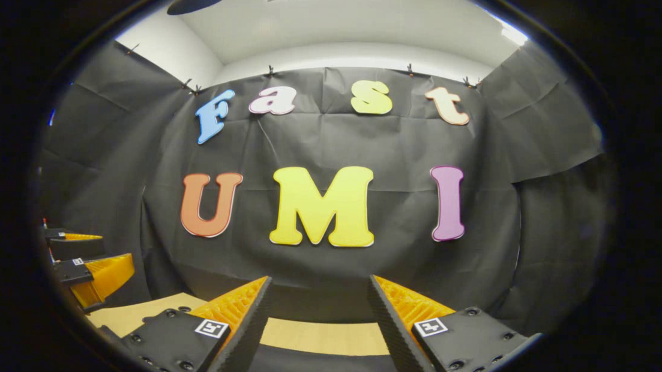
Can you measure the surface at (216, 195) to the table at (324, 336)?
=> 0.778m
Estimate, in the real 3D scene, the distance from the surface at (346, 273) to the surface at (297, 292).
=> 0.210m
The surface at (216, 195) and the surface at (279, 326): which of them is farther from the lens?
=> the surface at (216, 195)
What's the depth to the table at (324, 336)?
=> 0.466m
quick check: the surface at (463, 308) or the surface at (414, 89) closer to cam?
=> the surface at (463, 308)
Is the surface at (297, 292) less than 1m out from the lens? Write 1 for yes and 0 for no.
=> 1
What is the direct line distance between the surface at (377, 168) and the surface at (279, 326)?
=> 0.798m
In terms of depth, which comes first from the camera: the surface at (346, 273) or the surface at (377, 168)?
=> the surface at (346, 273)
